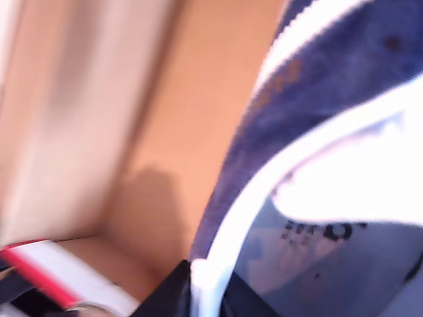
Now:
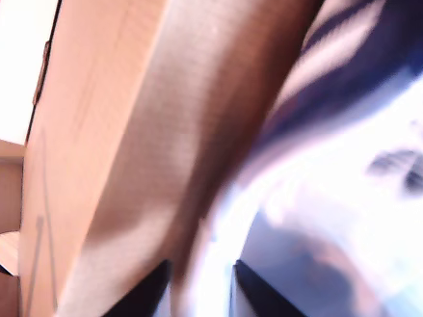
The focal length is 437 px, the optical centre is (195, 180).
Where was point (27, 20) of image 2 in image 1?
out of view
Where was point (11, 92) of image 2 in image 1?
out of view
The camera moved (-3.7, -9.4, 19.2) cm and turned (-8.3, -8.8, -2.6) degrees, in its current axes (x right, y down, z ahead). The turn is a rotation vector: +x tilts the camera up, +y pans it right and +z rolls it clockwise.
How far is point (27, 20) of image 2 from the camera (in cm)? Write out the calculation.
In image 1: out of view, so can't triangulate
Depth by eye ≈ 28.2 cm
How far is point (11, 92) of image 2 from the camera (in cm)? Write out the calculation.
In image 1: out of view, so can't triangulate
Depth by eye ≈ 30.3 cm
